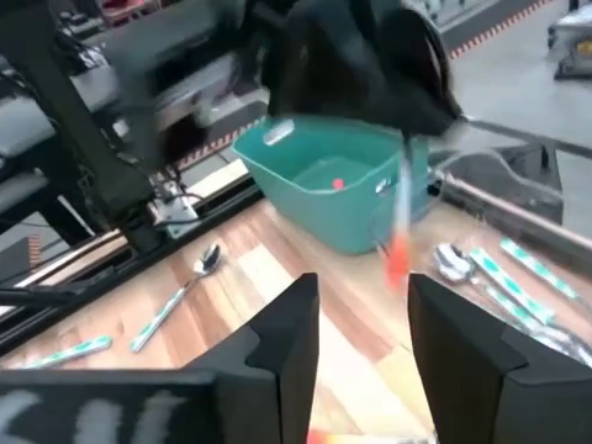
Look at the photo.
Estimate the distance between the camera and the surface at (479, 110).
2317mm.
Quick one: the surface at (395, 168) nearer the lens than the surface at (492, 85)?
Yes.
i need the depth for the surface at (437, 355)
81mm.
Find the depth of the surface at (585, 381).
40mm.
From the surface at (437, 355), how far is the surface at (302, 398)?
29mm.
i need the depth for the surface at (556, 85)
2235mm.
